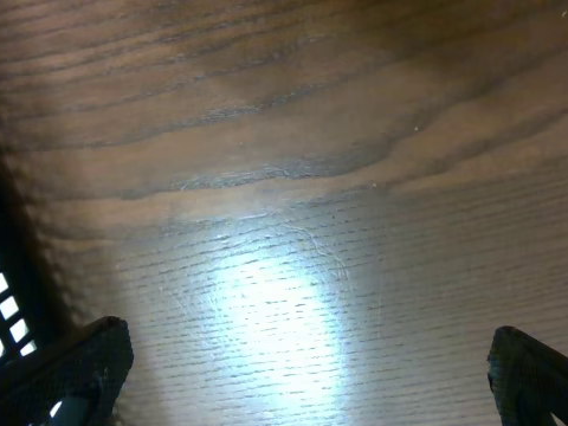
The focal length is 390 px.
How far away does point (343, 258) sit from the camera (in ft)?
0.61

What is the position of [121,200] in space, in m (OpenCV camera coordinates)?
(-0.079, -0.006, 0.191)

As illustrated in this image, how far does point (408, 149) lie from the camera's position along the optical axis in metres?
0.17

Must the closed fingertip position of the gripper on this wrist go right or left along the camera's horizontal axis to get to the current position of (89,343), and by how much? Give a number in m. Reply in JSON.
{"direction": "left", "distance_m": 0.048}

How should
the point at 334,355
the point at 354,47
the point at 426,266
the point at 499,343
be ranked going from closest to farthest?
1. the point at 499,343
2. the point at 354,47
3. the point at 426,266
4. the point at 334,355

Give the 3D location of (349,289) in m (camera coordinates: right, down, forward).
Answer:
(0.033, 0.038, 0.191)

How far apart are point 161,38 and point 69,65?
0.04 metres

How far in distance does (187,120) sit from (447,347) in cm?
17.1

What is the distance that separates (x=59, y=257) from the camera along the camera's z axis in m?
0.20

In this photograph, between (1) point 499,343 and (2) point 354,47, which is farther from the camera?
(2) point 354,47

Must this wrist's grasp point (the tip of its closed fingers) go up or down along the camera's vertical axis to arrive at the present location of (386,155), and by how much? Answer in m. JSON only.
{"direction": "up", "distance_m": 0.060}

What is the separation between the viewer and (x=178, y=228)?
19.2 cm

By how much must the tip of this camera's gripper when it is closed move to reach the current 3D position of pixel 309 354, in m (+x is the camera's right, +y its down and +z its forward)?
(0.008, 0.041, 0.110)

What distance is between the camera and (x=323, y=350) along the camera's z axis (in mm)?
203

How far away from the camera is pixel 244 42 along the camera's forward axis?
0.16m

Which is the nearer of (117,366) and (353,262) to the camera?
(117,366)

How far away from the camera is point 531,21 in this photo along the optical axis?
14.7 cm

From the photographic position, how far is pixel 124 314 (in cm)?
21.1

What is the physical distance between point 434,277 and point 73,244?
0.18 m

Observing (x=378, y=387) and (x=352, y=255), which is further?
(x=378, y=387)

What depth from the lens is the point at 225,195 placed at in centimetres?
18.4

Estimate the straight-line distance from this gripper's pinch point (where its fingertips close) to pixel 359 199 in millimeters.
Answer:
97

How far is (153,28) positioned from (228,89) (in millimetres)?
40

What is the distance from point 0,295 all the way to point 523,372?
0.683 ft

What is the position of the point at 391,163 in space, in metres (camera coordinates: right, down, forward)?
(0.049, -0.022, 0.171)

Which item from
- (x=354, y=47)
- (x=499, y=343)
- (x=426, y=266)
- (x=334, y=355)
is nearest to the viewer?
(x=499, y=343)

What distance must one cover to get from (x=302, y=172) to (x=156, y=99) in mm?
73
